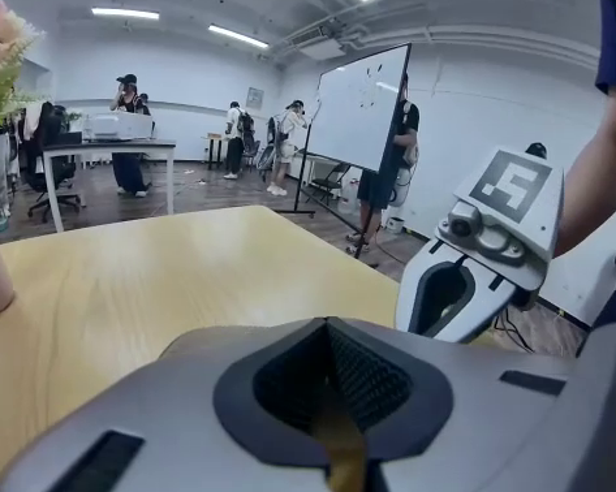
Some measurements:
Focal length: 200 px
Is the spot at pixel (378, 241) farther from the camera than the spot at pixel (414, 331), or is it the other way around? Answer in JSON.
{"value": "spot at pixel (378, 241)"}
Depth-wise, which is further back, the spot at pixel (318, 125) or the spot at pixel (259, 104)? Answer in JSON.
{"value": "spot at pixel (259, 104)"}
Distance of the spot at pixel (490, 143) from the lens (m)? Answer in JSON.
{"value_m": 1.74}
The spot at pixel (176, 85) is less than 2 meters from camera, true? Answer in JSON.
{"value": false}
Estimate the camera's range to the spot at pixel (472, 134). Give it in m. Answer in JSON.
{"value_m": 1.88}
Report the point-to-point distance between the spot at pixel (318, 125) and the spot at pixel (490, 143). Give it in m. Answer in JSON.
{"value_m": 2.26}
